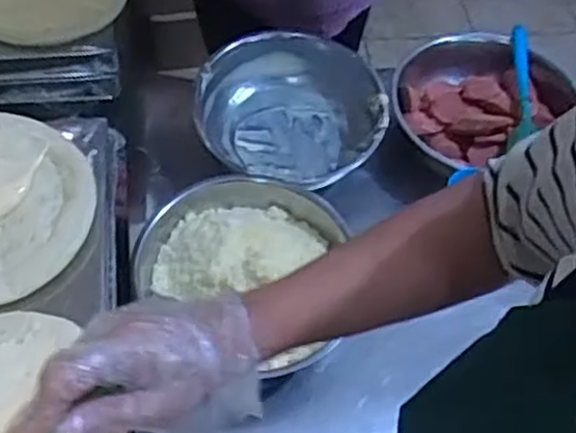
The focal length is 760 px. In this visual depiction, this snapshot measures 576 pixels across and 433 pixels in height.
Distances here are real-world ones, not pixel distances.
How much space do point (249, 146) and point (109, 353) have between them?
70.7 cm

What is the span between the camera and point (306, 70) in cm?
112.2

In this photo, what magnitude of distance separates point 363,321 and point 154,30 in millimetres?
1471

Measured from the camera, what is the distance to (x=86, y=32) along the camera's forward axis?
3.032 ft

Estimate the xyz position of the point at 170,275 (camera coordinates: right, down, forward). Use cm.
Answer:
(-14.1, 7.1, 90.7)

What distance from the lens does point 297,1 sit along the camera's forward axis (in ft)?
4.124

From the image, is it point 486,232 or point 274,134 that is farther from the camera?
point 274,134

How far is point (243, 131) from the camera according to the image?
1.099m

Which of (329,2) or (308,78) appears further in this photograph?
(329,2)

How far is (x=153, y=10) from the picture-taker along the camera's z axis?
5.779ft

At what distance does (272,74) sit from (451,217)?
0.686 metres

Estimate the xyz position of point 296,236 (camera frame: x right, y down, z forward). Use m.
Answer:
(0.010, 0.024, 0.944)

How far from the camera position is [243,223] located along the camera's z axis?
939 millimetres

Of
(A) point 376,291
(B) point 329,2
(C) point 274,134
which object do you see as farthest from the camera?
(B) point 329,2

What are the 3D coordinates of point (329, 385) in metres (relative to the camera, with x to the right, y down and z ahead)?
(0.047, 0.193, 0.876)

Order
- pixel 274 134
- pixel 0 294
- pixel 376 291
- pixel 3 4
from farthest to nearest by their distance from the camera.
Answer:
pixel 274 134 > pixel 3 4 > pixel 0 294 > pixel 376 291

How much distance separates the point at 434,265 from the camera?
495mm

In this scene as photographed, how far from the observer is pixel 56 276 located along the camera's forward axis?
2.212 feet

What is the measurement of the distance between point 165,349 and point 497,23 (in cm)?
201.7

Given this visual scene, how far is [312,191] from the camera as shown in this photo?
99.7 centimetres

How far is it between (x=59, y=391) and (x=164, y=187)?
65.5 centimetres

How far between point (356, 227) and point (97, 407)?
69.0 cm

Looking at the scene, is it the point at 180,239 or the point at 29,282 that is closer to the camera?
the point at 29,282
